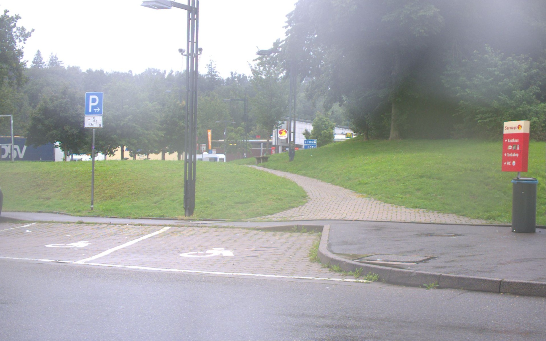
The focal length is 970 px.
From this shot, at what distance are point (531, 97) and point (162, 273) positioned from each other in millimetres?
30056

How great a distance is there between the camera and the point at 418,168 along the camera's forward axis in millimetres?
30949

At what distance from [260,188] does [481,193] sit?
622 cm

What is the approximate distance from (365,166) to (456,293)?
25.3 m

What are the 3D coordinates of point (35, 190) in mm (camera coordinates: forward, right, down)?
(30117, -7278, 721)

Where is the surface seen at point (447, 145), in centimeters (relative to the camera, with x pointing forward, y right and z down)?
(4105, 742, -90)

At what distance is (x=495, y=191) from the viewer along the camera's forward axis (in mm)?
27776

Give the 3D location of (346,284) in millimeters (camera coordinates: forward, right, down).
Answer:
(11914, 923, 1430)

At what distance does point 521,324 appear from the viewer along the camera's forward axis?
8950 mm

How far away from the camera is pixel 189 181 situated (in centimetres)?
2804

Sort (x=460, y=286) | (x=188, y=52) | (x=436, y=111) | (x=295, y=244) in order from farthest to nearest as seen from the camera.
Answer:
1. (x=436, y=111)
2. (x=188, y=52)
3. (x=295, y=244)
4. (x=460, y=286)

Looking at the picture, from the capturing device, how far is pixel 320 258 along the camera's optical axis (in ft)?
47.1

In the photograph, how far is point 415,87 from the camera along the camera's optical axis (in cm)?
4521

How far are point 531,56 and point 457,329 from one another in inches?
1313

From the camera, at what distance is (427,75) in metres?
45.7

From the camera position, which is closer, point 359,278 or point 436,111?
point 359,278

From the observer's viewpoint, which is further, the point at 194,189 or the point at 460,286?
the point at 194,189

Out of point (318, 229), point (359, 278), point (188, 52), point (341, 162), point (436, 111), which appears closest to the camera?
point (359, 278)

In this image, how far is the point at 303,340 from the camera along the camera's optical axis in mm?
8105

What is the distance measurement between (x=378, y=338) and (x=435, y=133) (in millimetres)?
42485

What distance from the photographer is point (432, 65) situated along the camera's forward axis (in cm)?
4949

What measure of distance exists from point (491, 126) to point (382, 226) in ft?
78.6

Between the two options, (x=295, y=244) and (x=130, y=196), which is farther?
(x=130, y=196)
